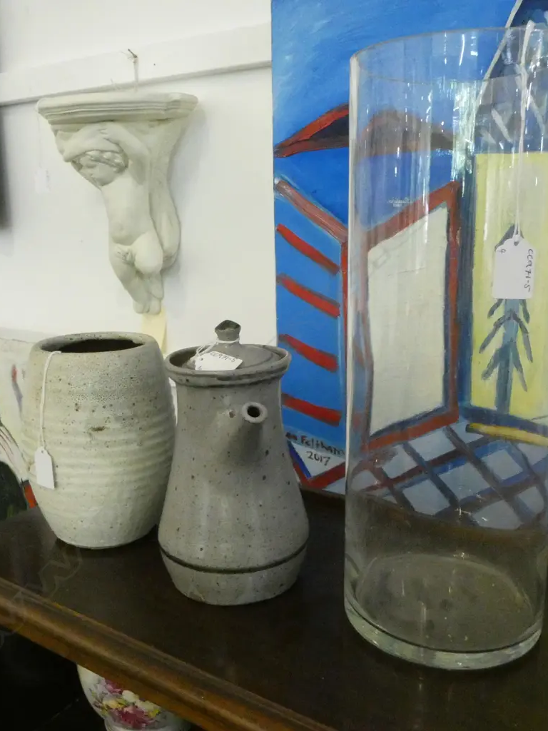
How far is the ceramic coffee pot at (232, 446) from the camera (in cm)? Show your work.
Edge pixels: (232, 320), (232, 605)
Physical size ≈ 24.6 cm
Apparent size = 605 - 320 = 285 px
Focal length ≈ 790 px
Depth = focal length × physical size / apparent size = 790 × 24.6 / 285 = 68.2 cm
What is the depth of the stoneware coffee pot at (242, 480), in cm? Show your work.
Edge pixels: (229, 320), (229, 606)
Physical size ≈ 24.7 cm
Apparent size = 606 - 320 = 286 px
Depth = focal length × physical size / apparent size = 790 × 24.7 / 286 = 68.2 cm
